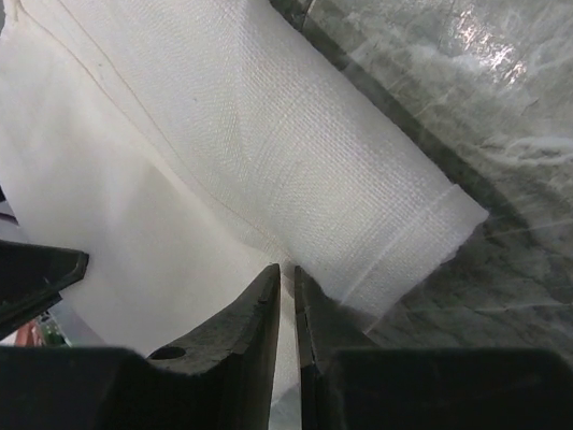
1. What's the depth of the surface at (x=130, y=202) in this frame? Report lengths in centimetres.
Approximately 18.6 centimetres
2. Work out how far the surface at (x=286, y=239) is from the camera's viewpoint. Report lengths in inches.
Approximately 4.8 inches
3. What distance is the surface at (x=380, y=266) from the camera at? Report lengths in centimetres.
Approximately 9.9 centimetres
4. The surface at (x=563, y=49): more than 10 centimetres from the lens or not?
No
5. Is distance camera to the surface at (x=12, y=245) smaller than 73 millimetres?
No
